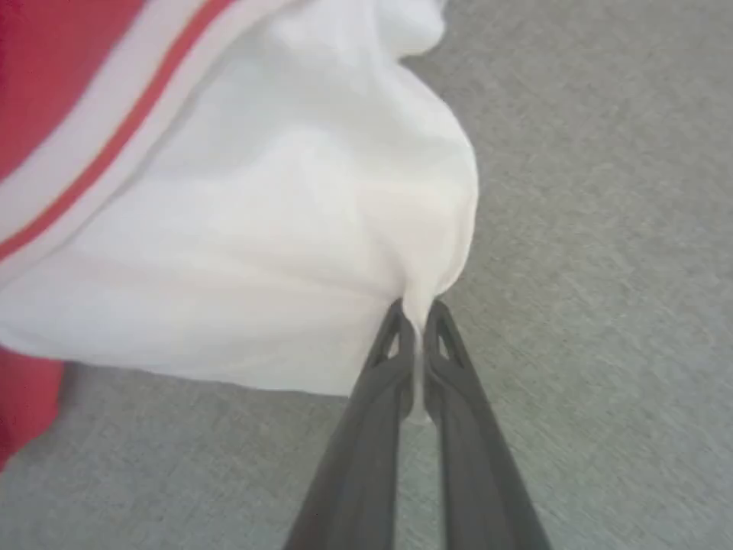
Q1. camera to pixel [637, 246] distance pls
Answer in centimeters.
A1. It's roughly 10.0 centimetres from the lens.

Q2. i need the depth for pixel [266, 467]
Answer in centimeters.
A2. Close to 10.5 centimetres.

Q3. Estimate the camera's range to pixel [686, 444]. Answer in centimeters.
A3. 10.0 centimetres.

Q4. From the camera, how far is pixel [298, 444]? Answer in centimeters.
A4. Pixel [298, 444] sits about 10.3 centimetres away.

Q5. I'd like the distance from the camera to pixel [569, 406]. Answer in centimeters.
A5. I'd estimate 10.0 centimetres.

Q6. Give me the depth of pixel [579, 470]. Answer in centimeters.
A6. Looks like 10.1 centimetres.

